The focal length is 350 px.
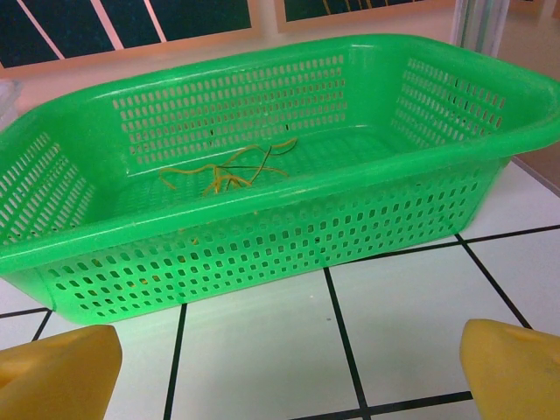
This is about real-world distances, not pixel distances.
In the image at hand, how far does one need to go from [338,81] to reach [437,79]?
11.2 cm

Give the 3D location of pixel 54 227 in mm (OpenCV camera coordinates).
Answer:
(-174, 10, 265)

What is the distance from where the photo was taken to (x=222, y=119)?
0.371 metres

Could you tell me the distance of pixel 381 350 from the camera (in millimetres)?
190

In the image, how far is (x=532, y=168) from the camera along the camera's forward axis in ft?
1.159

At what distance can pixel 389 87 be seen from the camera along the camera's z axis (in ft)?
1.174

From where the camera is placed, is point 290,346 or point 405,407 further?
point 290,346

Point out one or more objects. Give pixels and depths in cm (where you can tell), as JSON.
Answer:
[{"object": "yellowish cable", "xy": [216, 176]}, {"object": "green basket", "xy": [262, 235], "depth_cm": 18.8}]

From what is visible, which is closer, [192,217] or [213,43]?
[192,217]

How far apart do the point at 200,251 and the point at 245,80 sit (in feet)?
0.765

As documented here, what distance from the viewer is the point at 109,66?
1.399 ft

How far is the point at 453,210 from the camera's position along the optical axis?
218 mm

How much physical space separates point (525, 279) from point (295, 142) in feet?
0.822

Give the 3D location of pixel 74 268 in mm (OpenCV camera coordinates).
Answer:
(-103, 27, 173)

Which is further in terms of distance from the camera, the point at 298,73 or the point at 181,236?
the point at 298,73

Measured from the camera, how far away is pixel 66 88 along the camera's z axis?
17.21 inches

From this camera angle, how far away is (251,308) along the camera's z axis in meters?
0.224

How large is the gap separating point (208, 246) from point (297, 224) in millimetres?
49
